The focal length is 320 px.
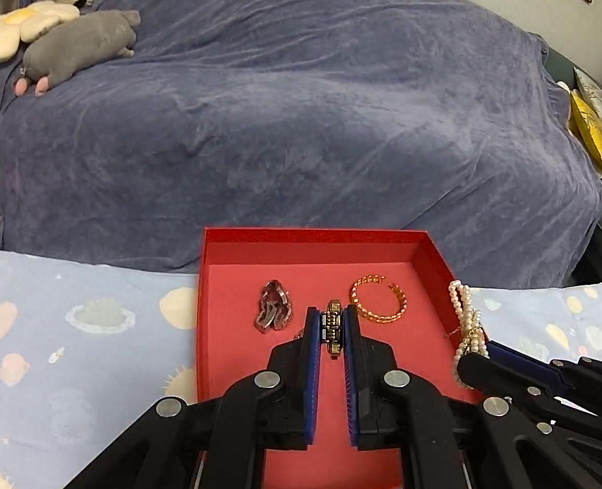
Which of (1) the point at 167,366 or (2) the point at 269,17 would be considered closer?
(1) the point at 167,366

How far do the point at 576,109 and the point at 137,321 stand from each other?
5.496 ft

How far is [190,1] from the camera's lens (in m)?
0.877

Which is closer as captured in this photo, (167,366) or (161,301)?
(167,366)

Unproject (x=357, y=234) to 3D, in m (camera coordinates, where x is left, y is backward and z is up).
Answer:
(-0.058, -0.324, 0.010)

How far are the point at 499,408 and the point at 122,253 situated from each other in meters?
0.899

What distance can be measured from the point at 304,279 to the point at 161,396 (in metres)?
0.180

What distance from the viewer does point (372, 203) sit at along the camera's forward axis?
73.7 centimetres

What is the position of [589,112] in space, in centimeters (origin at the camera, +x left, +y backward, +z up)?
(-127.3, -89.4, 59.7)

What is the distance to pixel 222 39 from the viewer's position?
2.844ft

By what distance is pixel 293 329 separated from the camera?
0.280m

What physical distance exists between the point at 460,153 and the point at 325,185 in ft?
1.184

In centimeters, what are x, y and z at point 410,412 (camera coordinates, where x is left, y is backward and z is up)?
(-2.4, -6.4, -3.9)

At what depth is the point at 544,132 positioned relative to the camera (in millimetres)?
908

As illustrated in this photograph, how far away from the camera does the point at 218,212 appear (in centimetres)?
74.1

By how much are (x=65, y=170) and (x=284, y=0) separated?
834mm

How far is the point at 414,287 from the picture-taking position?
33.9cm

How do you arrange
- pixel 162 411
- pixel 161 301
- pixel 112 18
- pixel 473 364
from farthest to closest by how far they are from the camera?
pixel 112 18 > pixel 161 301 > pixel 473 364 > pixel 162 411

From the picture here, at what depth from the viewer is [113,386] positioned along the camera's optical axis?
0.207 metres

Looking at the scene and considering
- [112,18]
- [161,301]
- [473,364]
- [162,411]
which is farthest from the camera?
[112,18]

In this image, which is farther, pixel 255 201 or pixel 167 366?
pixel 255 201

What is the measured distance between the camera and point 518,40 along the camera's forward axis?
99.5 centimetres

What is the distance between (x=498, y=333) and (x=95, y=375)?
400 mm
